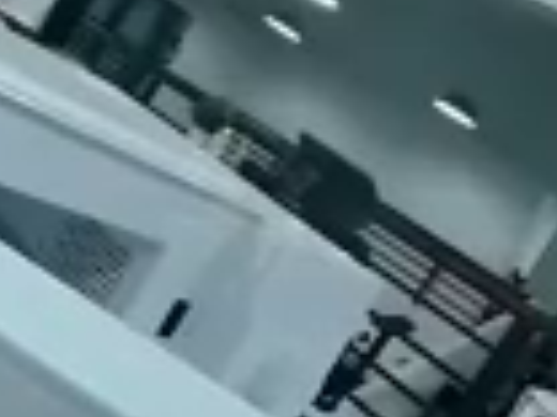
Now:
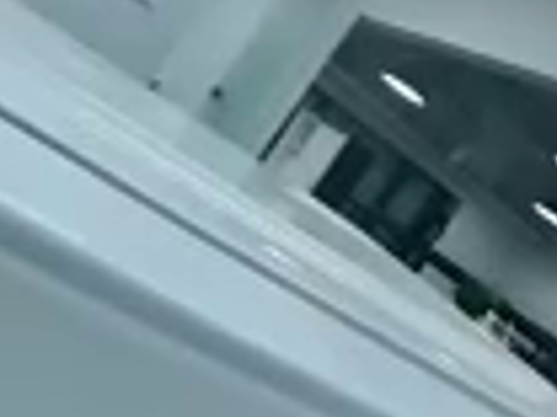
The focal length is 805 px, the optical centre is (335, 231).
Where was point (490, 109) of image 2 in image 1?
out of view
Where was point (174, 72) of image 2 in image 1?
out of view
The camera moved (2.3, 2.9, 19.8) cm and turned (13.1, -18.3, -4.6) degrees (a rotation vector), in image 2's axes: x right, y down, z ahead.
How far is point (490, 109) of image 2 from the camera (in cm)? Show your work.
Same point in image 1: out of view, so can't triangulate
Depth ≈ 542.1 cm
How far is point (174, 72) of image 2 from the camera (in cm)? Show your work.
Same point in image 1: out of view, so can't triangulate
Depth ≈ 525.1 cm
